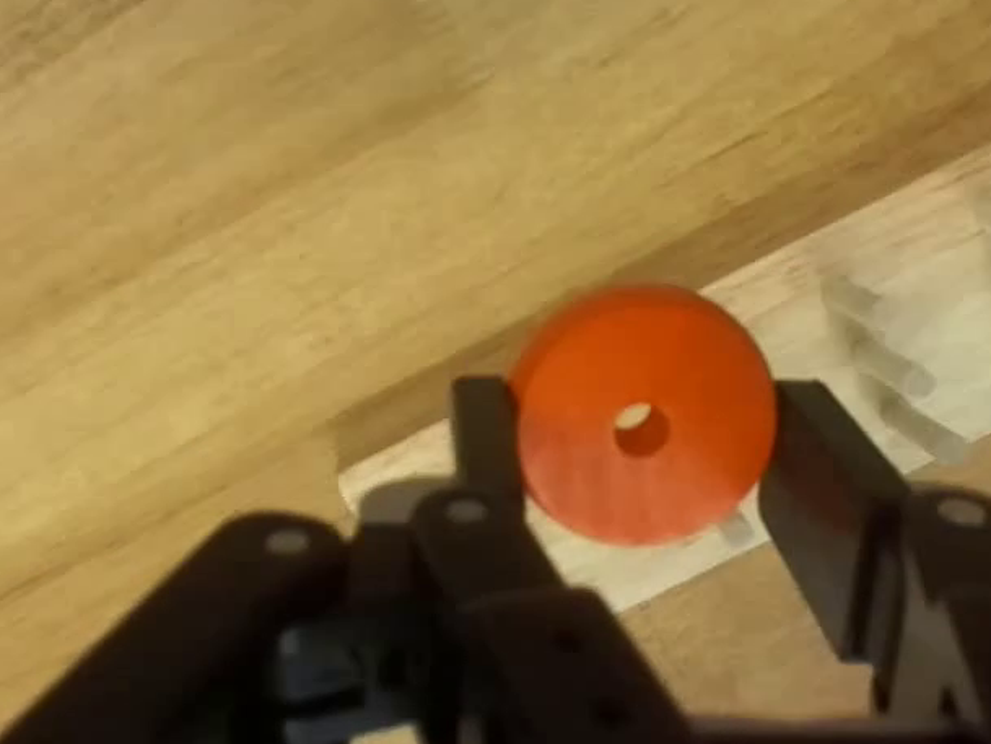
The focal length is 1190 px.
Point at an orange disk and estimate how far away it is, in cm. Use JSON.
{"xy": [645, 389], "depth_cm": 16.0}
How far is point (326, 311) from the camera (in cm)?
25.2
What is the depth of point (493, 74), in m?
0.243
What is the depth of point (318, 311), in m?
0.252
